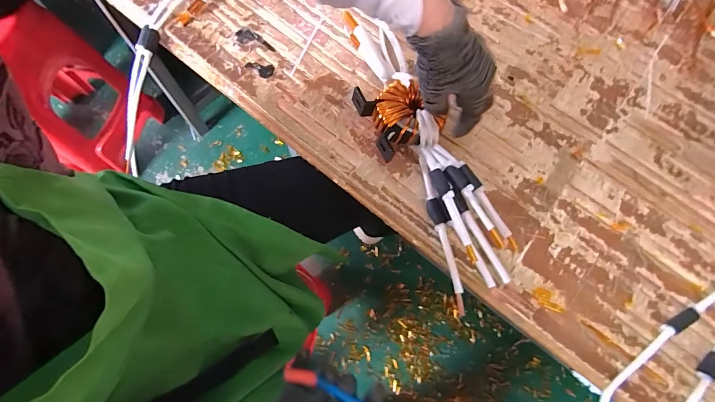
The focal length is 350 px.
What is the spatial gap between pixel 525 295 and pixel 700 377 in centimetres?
19.7

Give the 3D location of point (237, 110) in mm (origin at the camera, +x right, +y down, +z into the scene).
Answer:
(-458, -343, 1324)

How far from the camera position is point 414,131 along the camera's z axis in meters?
0.418

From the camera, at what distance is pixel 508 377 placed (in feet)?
3.321

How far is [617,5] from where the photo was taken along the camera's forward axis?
557 mm

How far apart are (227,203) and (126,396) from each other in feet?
0.785

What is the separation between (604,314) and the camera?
0.392 meters

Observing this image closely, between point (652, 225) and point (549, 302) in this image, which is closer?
point (549, 302)

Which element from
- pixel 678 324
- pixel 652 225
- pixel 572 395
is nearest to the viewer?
pixel 678 324

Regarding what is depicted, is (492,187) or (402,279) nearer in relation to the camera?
(492,187)

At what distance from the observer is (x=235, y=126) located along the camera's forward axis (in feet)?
4.184

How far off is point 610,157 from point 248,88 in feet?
1.651

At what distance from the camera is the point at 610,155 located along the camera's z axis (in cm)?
46.5

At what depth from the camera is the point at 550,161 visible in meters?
0.457

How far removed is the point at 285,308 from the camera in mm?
563

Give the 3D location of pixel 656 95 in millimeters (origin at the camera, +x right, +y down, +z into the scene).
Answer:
(441, -156, 499)

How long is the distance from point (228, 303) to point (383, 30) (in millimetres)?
429

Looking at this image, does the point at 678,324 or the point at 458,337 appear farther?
the point at 458,337

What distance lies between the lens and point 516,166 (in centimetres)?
45.2

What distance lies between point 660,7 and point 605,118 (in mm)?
256

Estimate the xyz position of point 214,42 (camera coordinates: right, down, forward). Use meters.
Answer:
(-0.204, -0.227, 0.498)

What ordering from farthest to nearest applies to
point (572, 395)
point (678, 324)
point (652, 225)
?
point (572, 395) > point (652, 225) > point (678, 324)

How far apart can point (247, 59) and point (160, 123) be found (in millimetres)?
939
